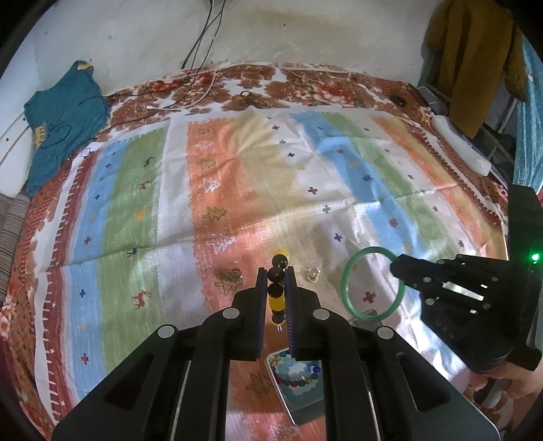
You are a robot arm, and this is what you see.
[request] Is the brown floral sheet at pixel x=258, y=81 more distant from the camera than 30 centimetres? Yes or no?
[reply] Yes
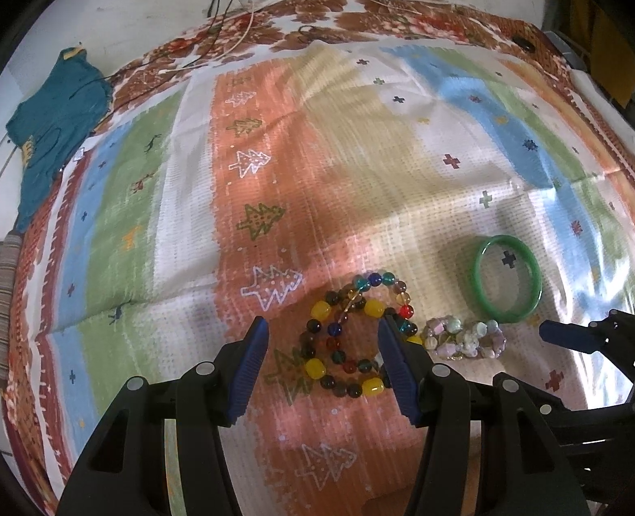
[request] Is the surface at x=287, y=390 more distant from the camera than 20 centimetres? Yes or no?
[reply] No
